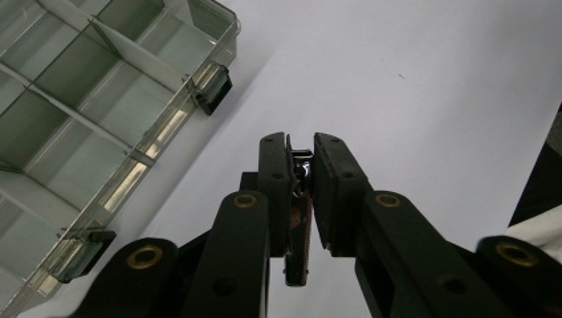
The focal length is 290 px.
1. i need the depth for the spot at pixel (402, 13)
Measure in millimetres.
about 229 mm
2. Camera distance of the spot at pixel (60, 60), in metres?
about 0.151 m
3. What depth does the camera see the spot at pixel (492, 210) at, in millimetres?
about 206 mm
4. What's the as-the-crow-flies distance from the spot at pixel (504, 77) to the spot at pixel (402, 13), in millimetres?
about 96 mm
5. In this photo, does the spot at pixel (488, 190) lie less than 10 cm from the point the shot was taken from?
no
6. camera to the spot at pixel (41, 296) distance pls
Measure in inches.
about 5.8 in
